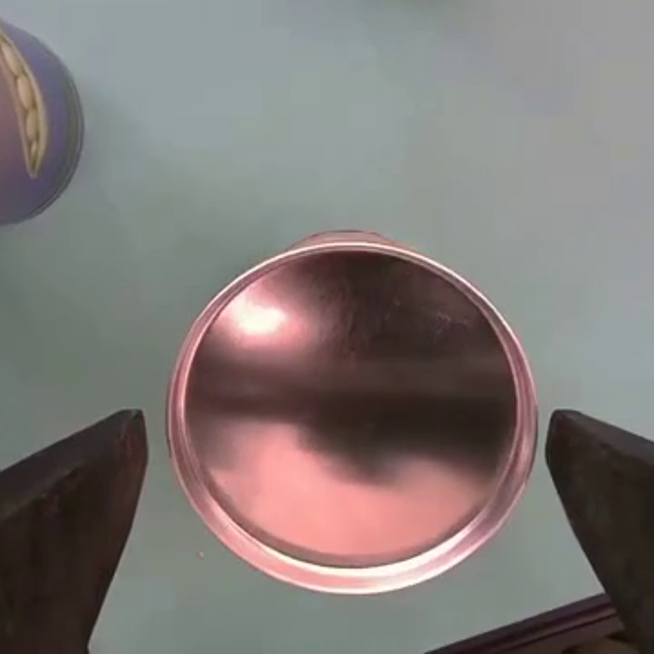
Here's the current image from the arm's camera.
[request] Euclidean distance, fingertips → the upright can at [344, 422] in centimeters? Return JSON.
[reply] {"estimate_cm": 0.4}
